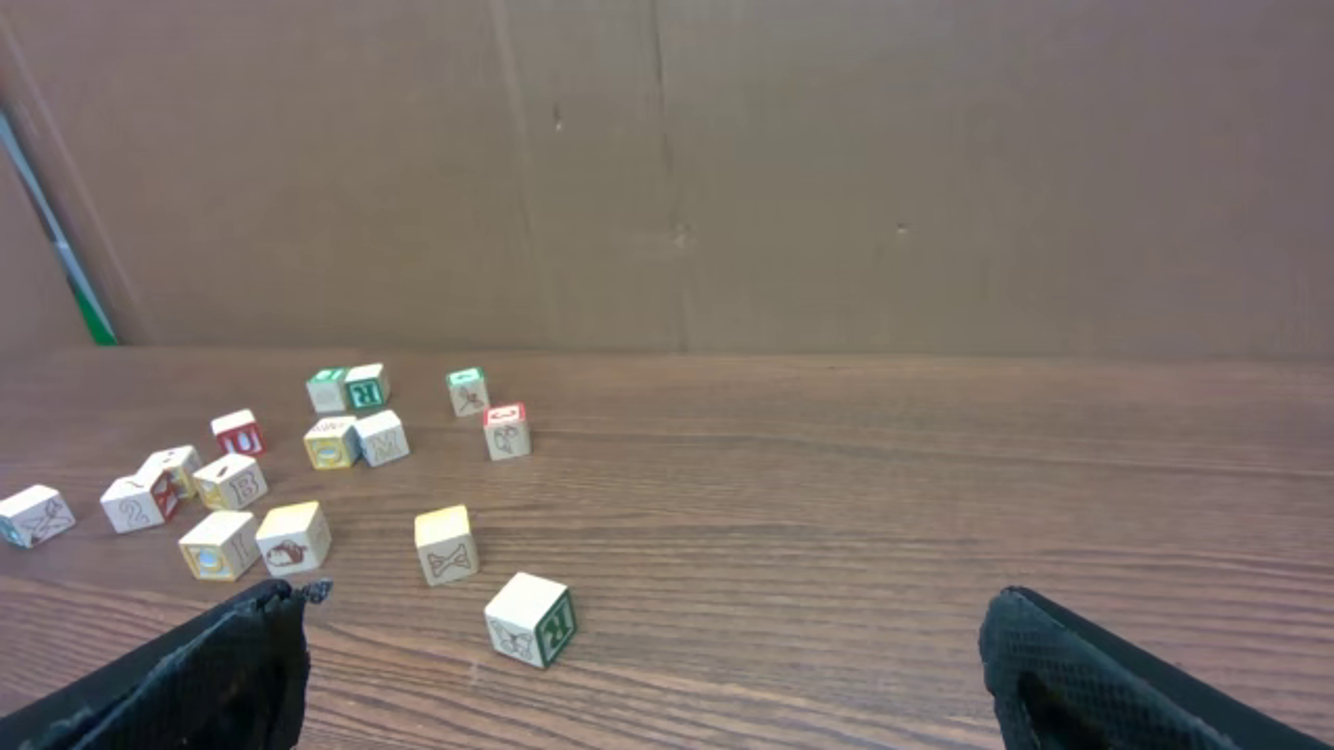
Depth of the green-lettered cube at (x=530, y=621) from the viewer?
12.4 inches
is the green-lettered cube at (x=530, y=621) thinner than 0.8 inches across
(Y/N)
N
